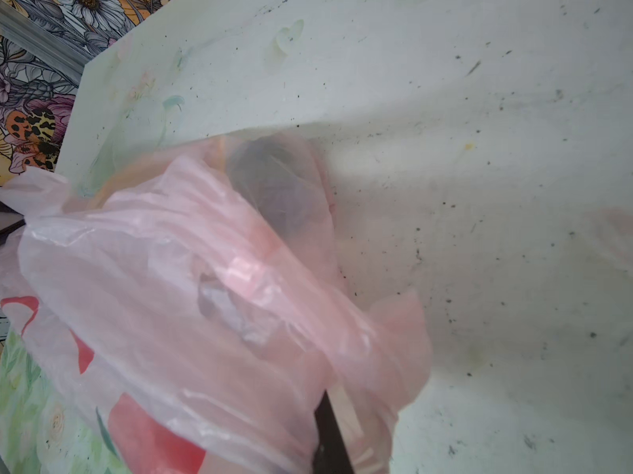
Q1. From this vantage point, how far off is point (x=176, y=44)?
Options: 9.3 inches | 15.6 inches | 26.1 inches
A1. 15.6 inches

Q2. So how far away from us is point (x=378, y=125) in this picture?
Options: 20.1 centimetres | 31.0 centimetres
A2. 20.1 centimetres

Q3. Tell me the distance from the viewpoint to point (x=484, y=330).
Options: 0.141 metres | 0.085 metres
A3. 0.141 metres

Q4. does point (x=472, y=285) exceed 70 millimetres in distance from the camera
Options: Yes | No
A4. Yes

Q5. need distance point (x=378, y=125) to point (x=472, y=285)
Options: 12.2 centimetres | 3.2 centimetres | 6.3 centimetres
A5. 12.2 centimetres

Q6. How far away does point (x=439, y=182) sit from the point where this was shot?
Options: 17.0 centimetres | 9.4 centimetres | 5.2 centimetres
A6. 17.0 centimetres

